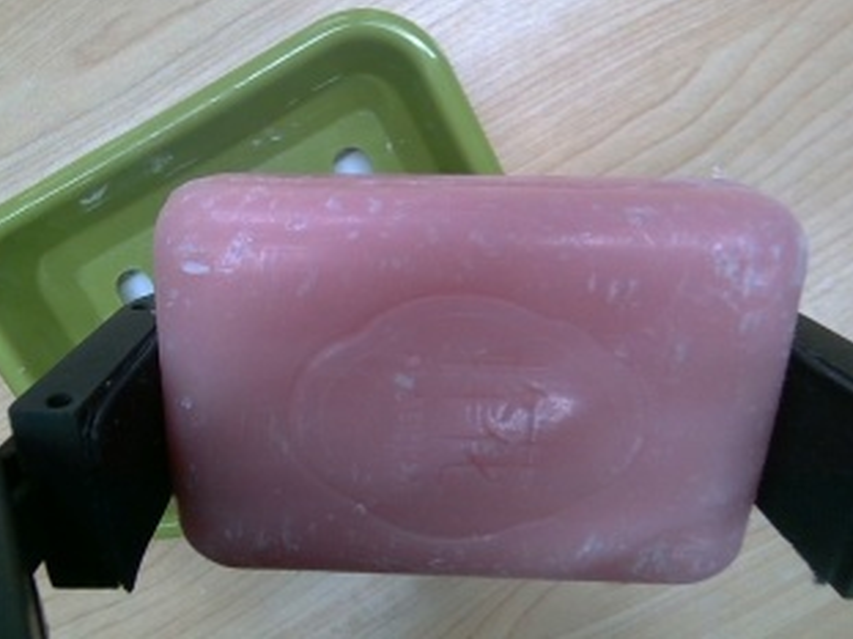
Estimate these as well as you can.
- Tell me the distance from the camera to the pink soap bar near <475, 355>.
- 6.4cm
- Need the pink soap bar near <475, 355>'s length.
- 7.1cm
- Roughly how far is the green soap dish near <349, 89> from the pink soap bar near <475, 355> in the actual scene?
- 11.0cm
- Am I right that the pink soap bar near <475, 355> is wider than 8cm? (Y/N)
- N
